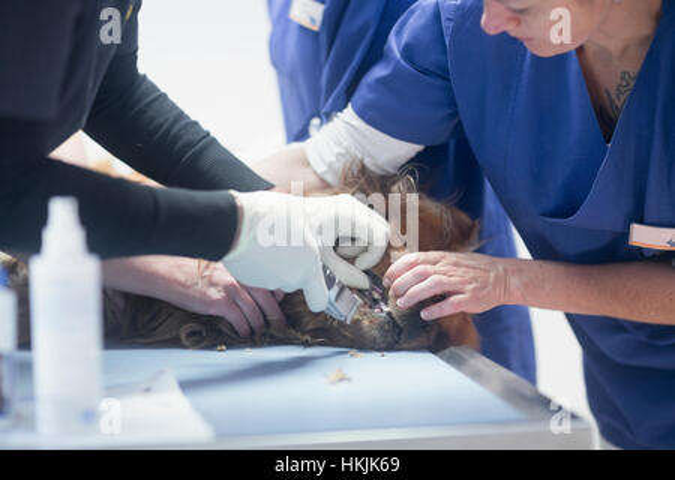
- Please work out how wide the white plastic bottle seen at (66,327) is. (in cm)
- 5.0 cm
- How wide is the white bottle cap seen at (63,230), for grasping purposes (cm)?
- 3.1 cm
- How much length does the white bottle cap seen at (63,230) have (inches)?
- 1.8 in
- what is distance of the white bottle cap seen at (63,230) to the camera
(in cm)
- 82.3 cm
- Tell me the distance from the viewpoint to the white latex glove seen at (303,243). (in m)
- 1.048 m
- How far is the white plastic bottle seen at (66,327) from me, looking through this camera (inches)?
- 32.4 in
